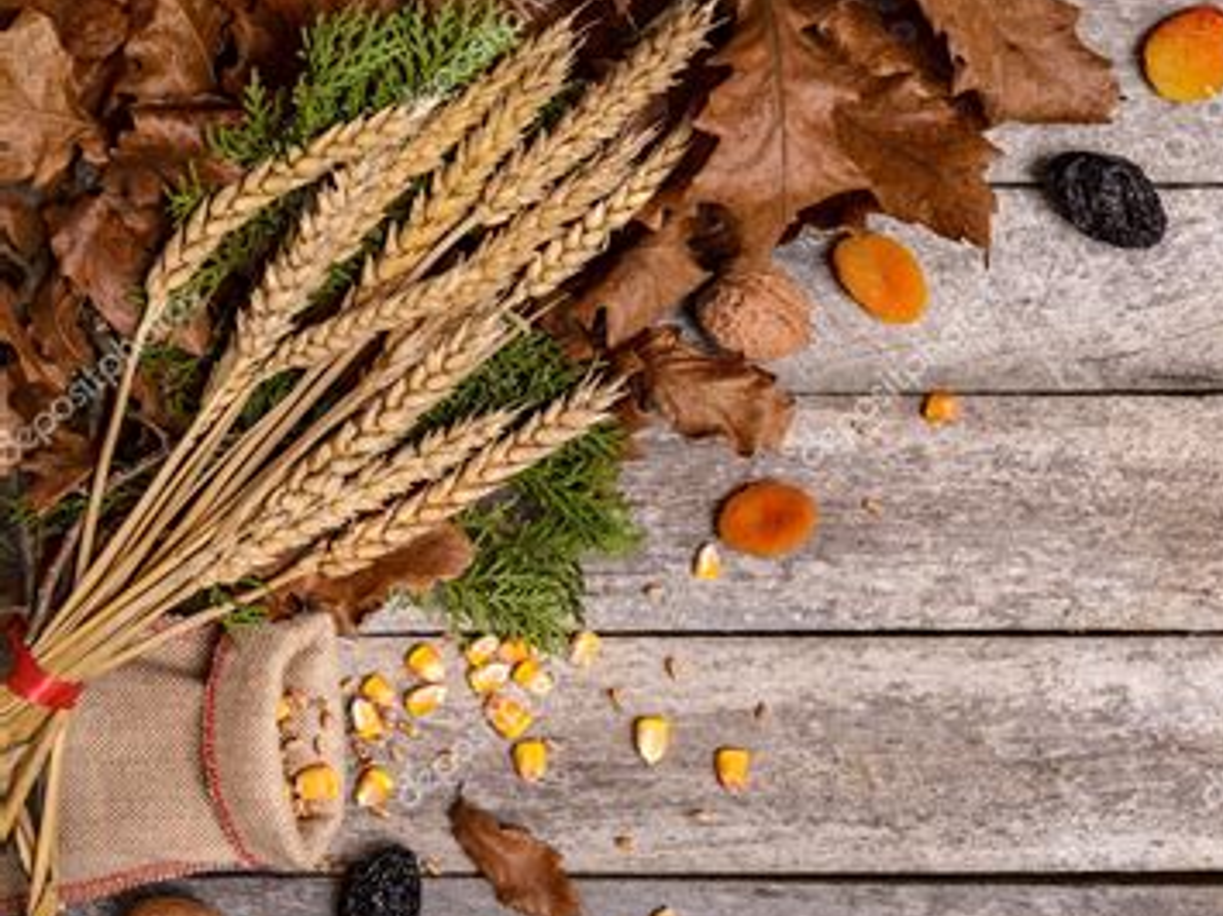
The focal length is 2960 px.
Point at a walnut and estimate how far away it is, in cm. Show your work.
Pixel: (756, 311)
Opposite edges: (701, 301), (807, 325)
Span in pixels = √((807 − 701)² + (325 − 301)²) = 109 px
Actual span ≈ 3.3 cm
Depth = focal length × actual span / span in pixels = 2960 × 3.3 / 109 = 89.6 cm
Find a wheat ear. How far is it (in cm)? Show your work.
Pixel: (473, 266)
Opposite edges: (273, 370), (649, 142)
Span in pixels = √((649 − 273)² + (370 − 142)²) = 440 px
Actual span ≈ 12.2 cm
Depth = focal length × actual span / span in pixels = 2960 × 12.2 / 440 = 82.1 cm
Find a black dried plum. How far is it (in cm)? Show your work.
Pixel: (1107, 198)
Opposite edges: (1049, 163), (1166, 232)
Span in pixels = √((1166 − 1049)² + (232 − 163)²) = 136 px
Actual span ≈ 4.1 cm
Depth = focal length × actual span / span in pixels = 2960 × 4.1 / 136 = 89.2 cm
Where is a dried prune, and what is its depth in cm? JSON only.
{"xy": [380, 900], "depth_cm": 90.1}
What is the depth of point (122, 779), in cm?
87.3
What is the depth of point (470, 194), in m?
0.828
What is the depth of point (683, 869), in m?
0.923
